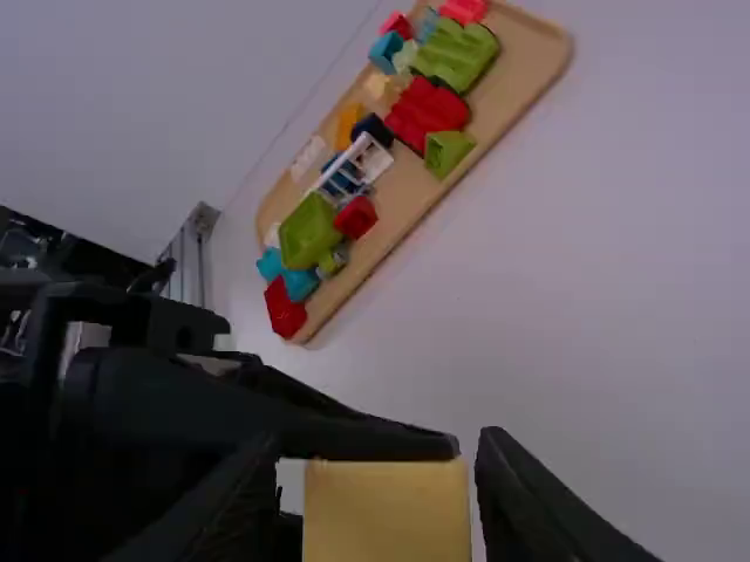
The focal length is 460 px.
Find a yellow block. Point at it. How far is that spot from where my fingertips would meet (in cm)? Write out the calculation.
Where the fingertips would meet: at (379, 454), depth ≈ 9.5 cm
Yellow block: at (387, 515), depth ≈ 9.0 cm
Ahead = object depth - fingertip depth = 9.0 - 9.5 = -0.5 cm
Right of the fingertips ≈ 0.1 cm
Down from the fingertips ≈ 1.0 cm
Straight-line distance = sqrt(ahead^2 + right^2 + down^2) = sqrt((-0.5)^2 + 0.1^2 + 1.0^2) = 1.1 cm
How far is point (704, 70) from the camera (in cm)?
27.8
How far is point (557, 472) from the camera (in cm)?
25.5
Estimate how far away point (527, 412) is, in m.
0.280
